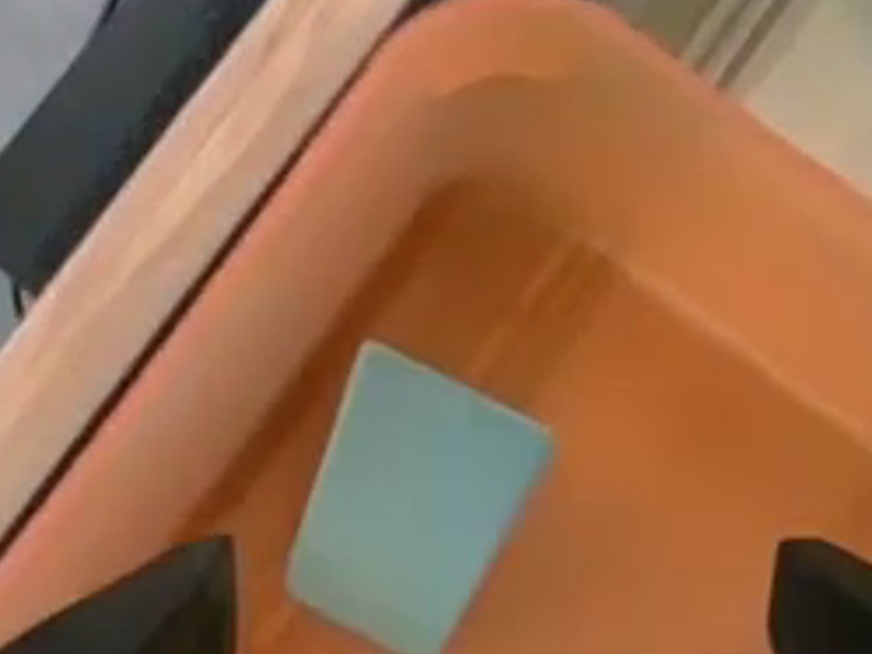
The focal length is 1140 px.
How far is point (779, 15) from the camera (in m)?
0.195
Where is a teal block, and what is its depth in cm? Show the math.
Position in the image: (432, 463)
Edge pixels: (323, 465), (495, 551)
Apparent span = sqrt((495 - 323)**2 + (551 - 465)**2) = 192 px
Actual span ~ 2.8 cm
Depth = focal length * actual span / apparent span = 1140 * 2.8 / 192 = 16.6 cm
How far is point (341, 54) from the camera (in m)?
0.199
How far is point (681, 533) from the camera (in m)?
0.191
